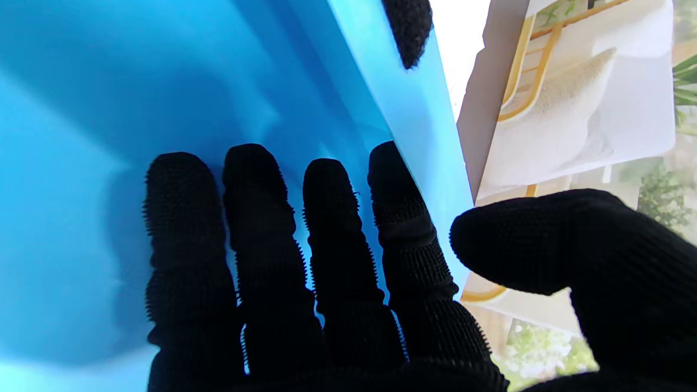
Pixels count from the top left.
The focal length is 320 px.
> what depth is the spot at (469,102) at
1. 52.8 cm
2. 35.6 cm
2.
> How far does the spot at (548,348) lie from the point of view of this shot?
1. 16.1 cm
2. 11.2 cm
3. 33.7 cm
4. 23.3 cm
3.
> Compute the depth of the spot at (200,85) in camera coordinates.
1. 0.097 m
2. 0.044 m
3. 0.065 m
1.
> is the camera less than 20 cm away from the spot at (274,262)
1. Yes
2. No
1.
